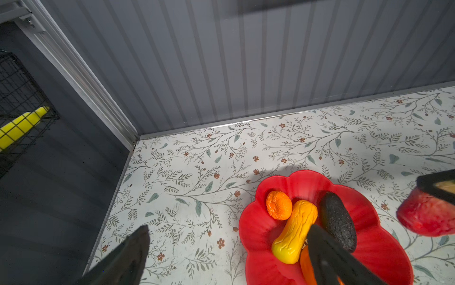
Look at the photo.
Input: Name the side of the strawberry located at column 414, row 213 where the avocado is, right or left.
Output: Left
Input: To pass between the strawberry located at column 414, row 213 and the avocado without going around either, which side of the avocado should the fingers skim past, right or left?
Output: Right
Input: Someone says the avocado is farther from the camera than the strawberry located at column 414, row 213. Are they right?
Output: Yes
